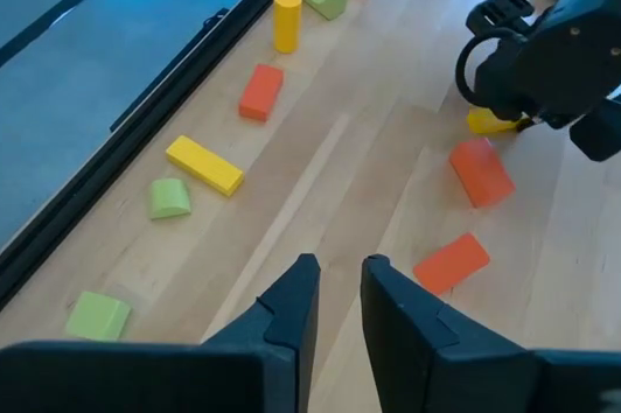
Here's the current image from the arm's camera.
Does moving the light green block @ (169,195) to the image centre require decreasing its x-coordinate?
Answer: no
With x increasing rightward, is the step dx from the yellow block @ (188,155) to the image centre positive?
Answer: yes
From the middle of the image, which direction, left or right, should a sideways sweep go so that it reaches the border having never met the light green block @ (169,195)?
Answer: right
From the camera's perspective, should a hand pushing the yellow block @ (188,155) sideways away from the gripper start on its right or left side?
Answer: right
